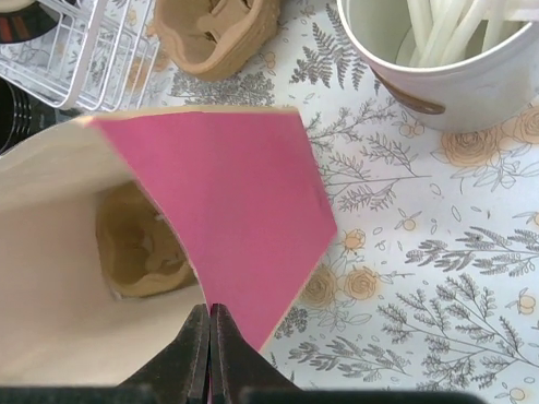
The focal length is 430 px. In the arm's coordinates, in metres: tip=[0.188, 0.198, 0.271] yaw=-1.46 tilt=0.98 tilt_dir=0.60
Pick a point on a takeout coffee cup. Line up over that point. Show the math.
Takeout coffee cup: at (472, 94)
Going straight down, the gripper lands at: (392, 271)
Gap right in the picture ≈ 0.064 m
Gap up in the picture ≈ 0.106 m
Picture right, in the arm's axes = (cos(yaw), sin(yaw)) = (cos(-1.46), sin(-1.46)) = (0.111, -0.994)
Picture up, in the arm's axes = (-sin(yaw), cos(yaw)) = (0.994, 0.111)
Move = gap right * picture right + gap up * picture up = 0.064 * (0.111, -0.994) + 0.106 * (0.994, 0.111) = (0.112, -0.052) m
Target = tip + move = (0.188, 0.198) + (0.112, -0.052) = (0.300, 0.146) m
Length of the move = sqrt(0.112^2 + (-0.052)^2) = 0.123 m
Already lined up (within 0.02 m)? 0.123 >= 0.02, so no
